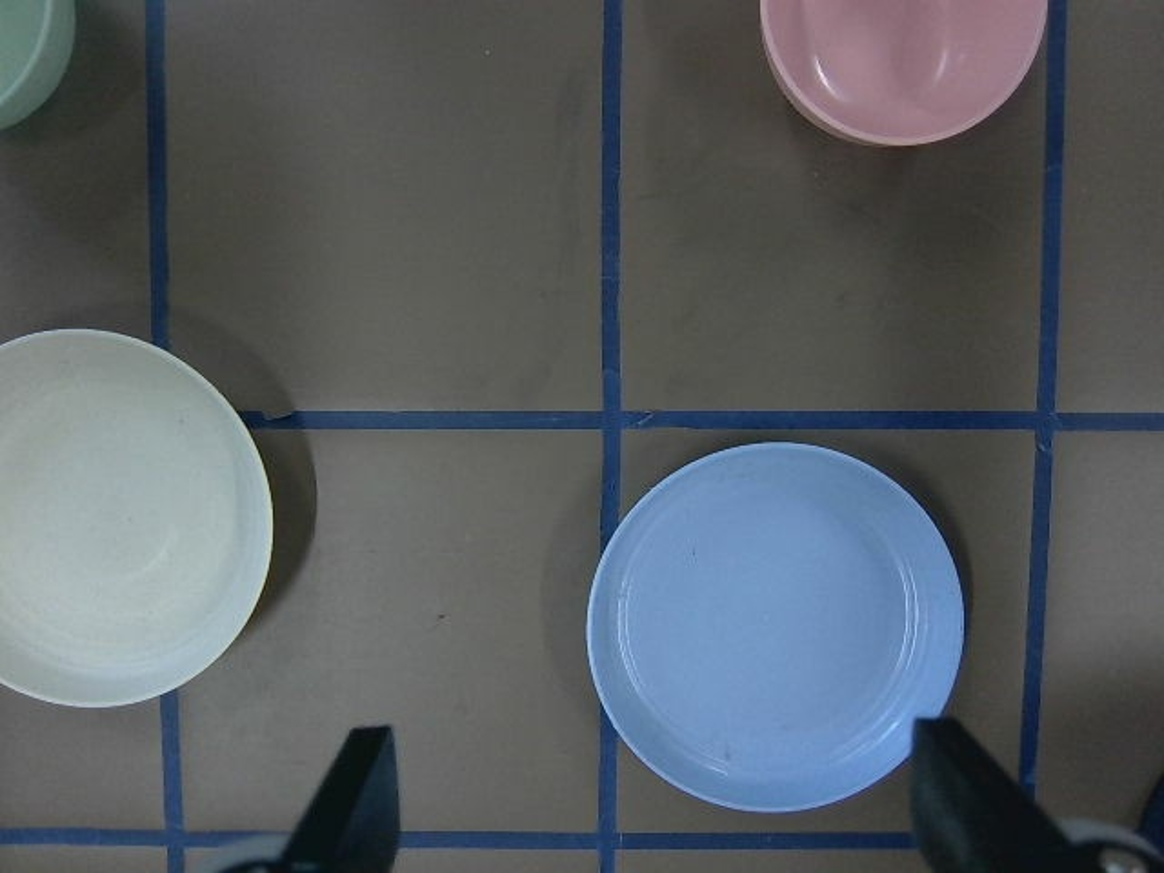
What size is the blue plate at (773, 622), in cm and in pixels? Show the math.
Real span ≈ 20.2 cm
Edges: (588, 627), (963, 627)
Span in the image = 963 − 588 = 375 px
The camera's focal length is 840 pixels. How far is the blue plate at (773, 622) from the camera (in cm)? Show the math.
Depth = focal length × real span / span in the image = 840 × 20.2 / 375 = 45.2 cm
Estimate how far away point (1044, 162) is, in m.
0.457
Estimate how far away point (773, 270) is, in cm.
46.1
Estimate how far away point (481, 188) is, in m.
0.457
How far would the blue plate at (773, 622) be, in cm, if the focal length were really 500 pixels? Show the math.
Depth = focal length × real span / span in the image = 500 × 20.2 / 375 = 26.9 cm
